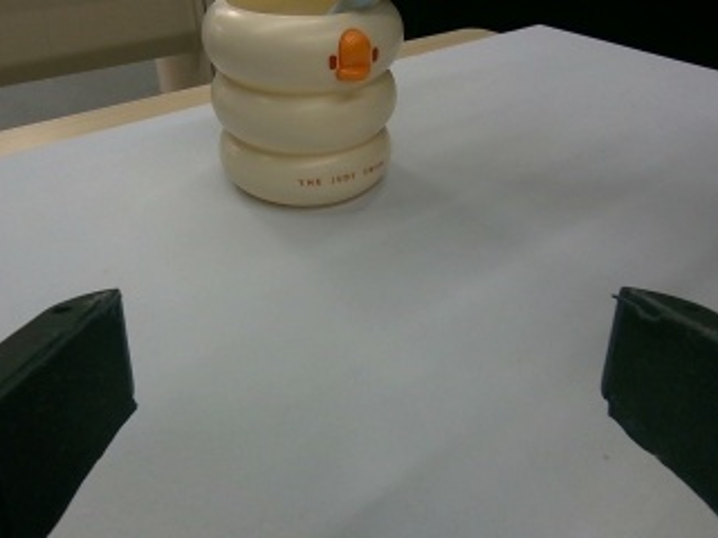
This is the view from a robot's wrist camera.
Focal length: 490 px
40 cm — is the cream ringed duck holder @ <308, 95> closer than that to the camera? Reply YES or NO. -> YES
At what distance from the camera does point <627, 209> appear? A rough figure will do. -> 30 cm
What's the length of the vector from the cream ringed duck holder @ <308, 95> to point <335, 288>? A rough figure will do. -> 10 cm
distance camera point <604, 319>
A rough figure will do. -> 23 cm
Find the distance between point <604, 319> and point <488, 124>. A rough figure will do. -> 20 cm
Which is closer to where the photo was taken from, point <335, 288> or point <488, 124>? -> Point <335, 288>
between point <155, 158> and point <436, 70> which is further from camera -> Point <436, 70>
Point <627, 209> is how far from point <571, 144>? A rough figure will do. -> 8 cm
